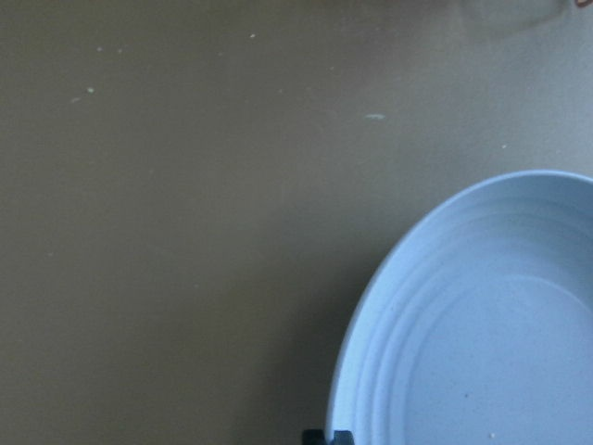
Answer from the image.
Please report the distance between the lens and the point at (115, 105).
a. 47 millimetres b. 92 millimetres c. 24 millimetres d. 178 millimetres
d.
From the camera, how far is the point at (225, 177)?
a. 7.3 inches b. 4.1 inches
a.
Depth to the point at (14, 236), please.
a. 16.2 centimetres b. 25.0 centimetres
a.
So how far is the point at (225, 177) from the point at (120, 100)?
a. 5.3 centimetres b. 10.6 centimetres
a.
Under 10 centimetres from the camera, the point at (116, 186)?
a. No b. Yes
a.
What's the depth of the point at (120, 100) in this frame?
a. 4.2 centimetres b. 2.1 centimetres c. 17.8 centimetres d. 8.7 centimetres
c.
